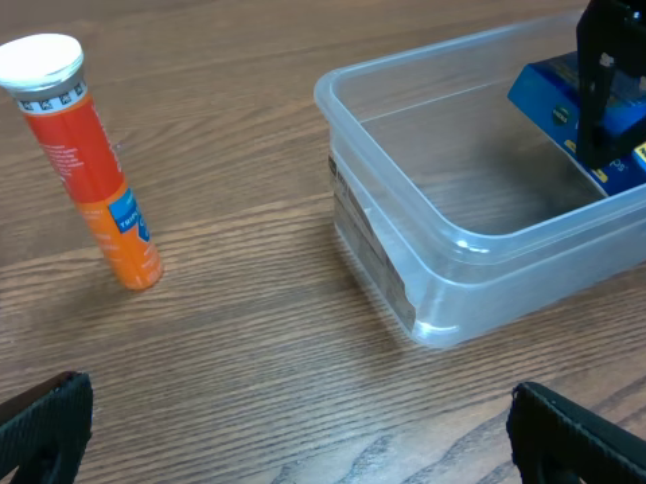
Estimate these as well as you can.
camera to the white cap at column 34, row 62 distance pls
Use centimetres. The white cap at column 34, row 62 lies at roughly 15.3 cm from the camera.
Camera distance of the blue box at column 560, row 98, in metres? In this image, the depth of the blue box at column 560, row 98 is roughly 0.259 m.
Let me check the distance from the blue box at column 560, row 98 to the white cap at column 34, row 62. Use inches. The estimated distance from the white cap at column 34, row 62 to the blue box at column 560, row 98 is 10.4 in.
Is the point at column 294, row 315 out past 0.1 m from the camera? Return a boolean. true
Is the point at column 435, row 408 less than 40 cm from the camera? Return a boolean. true
